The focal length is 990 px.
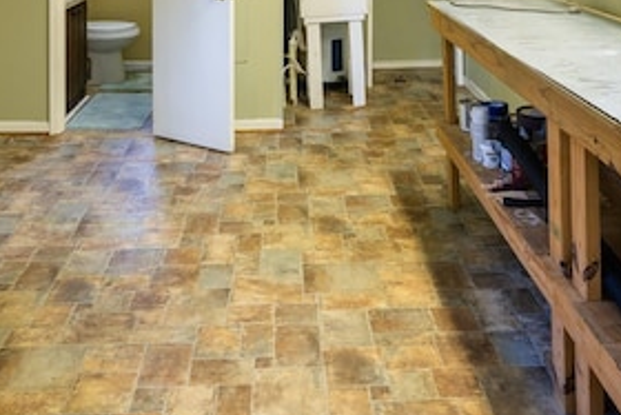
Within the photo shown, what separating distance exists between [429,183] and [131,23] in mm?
4608

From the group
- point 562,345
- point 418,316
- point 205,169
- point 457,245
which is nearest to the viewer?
point 562,345

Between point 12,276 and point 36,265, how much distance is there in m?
0.15

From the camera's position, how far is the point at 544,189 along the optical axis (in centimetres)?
343

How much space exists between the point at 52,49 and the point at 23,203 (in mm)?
1891

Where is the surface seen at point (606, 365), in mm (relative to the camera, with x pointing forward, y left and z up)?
(2277, -677, -360)

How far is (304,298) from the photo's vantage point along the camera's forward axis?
3702 millimetres

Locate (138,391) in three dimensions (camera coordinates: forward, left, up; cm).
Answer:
(294, 51, -55)

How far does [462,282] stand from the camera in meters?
3.82

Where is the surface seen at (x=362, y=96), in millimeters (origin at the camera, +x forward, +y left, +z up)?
(7580, -397, 846)

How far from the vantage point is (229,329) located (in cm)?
342

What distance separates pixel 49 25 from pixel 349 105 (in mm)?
2315

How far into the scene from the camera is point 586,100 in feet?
7.99

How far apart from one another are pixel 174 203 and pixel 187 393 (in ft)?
7.23

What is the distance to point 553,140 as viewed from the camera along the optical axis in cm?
286

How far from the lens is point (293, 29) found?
7923 mm

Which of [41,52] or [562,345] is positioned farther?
[41,52]

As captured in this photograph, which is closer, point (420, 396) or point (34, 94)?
point (420, 396)

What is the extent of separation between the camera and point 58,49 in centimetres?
655

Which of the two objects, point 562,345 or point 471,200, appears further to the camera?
point 471,200

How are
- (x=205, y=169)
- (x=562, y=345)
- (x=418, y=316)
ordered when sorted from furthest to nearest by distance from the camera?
(x=205, y=169)
(x=418, y=316)
(x=562, y=345)

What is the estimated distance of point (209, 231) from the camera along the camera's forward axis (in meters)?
4.55

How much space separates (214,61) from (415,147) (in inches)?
53.2
